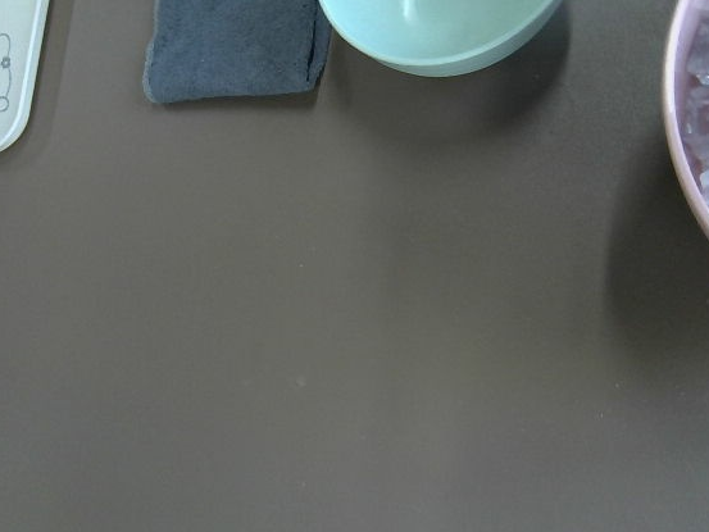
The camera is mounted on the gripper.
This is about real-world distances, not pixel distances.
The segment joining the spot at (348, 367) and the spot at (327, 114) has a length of 14.9 cm.
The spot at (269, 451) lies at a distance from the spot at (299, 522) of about 4.2 cm.
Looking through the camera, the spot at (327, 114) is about 35.4 cm away.
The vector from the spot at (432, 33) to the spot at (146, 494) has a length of 32.4 cm.
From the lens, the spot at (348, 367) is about 33.2 cm away.
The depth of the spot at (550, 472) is 28.8 cm.
